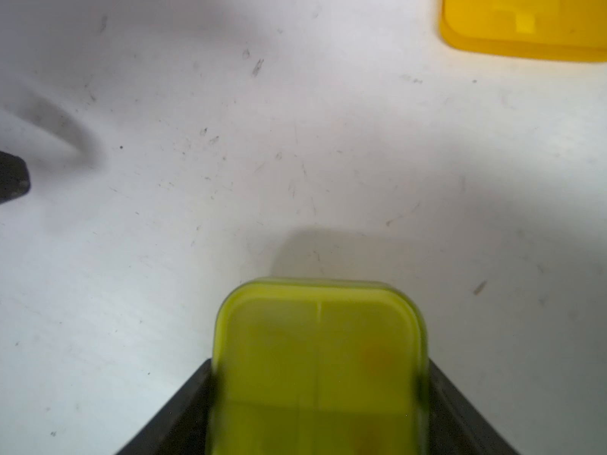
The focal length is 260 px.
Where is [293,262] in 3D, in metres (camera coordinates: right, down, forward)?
(-0.004, 0.016, 0.127)

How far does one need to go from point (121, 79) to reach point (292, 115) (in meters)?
0.100

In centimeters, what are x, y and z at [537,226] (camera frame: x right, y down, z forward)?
(11.4, -0.1, 11.8)

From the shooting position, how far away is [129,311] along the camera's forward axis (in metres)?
0.131

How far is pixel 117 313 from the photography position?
0.431 feet

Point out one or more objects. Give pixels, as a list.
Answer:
- lime-green pillbox (317, 322)

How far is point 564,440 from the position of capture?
0.351 ft

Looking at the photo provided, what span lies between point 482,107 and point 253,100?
12.1 cm

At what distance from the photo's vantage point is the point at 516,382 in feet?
0.366

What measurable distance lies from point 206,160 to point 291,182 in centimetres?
4.7

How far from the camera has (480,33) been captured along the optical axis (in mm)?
130

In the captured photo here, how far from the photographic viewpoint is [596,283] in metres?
0.112

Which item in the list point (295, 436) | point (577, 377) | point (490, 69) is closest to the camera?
point (295, 436)

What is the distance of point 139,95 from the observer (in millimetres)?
146

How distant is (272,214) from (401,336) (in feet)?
0.260

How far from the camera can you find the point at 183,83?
0.144m

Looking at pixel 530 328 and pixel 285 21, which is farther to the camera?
pixel 285 21

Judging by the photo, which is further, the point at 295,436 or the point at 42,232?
the point at 42,232
